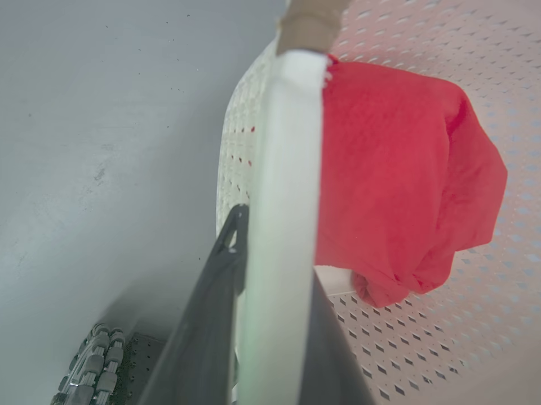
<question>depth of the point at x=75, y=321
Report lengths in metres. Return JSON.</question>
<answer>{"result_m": 0.240}</answer>
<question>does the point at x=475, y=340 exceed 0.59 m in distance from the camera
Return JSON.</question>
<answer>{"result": false}</answer>
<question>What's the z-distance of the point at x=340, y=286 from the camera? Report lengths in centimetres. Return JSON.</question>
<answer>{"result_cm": 26.5}</answer>
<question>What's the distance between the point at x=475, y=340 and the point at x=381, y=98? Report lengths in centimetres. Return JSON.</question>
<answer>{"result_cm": 22.4}</answer>
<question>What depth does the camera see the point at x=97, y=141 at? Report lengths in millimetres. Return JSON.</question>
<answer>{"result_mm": 214}</answer>
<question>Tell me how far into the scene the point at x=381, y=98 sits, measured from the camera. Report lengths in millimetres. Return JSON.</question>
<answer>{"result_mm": 183}</answer>
